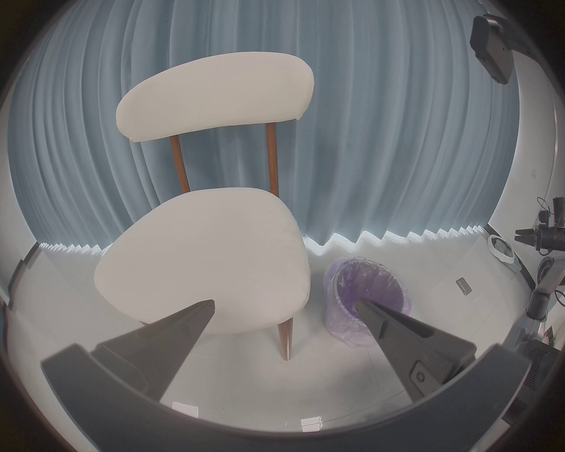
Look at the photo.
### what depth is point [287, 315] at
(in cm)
17

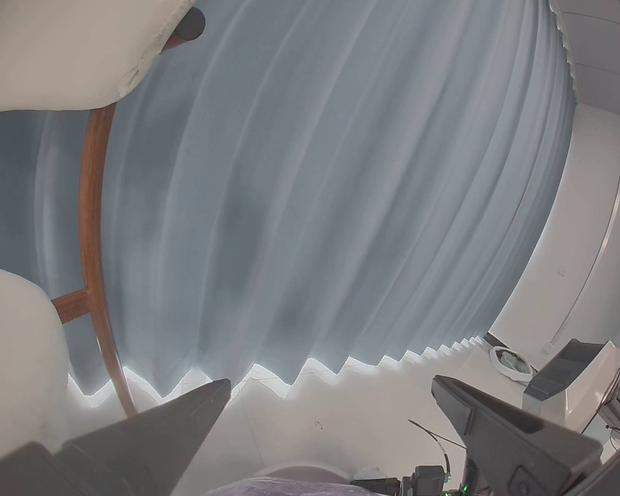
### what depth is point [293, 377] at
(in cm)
64

